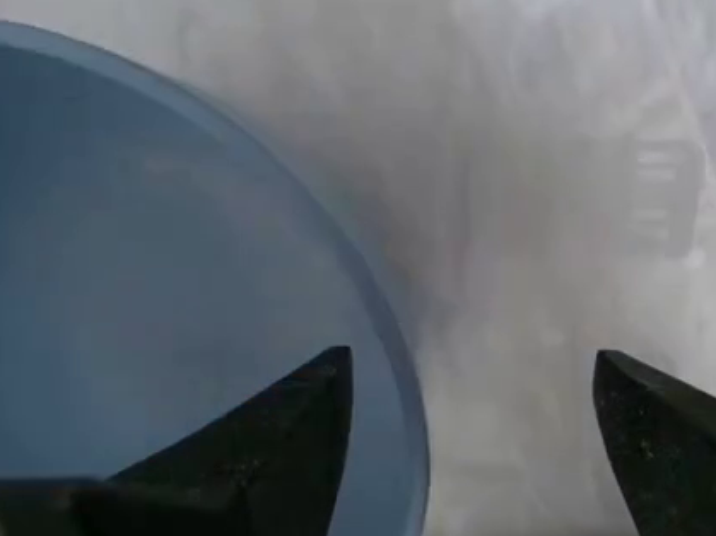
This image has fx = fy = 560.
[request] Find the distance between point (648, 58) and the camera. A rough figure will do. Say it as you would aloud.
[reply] five inches
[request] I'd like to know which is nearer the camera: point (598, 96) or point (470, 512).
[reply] point (598, 96)
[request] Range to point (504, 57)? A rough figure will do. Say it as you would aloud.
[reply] six inches
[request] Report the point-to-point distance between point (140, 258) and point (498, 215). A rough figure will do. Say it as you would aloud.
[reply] four inches
